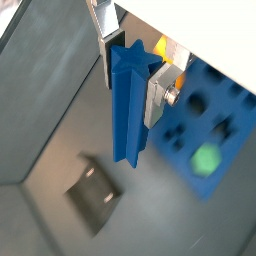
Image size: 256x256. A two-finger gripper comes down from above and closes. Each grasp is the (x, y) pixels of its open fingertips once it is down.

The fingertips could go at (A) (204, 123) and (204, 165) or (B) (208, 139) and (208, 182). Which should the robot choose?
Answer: B

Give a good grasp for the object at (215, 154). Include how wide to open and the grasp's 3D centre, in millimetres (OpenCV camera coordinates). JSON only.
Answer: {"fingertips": [[197, 141], [208, 180]], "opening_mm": 60, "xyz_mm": [155, 48, 308]}

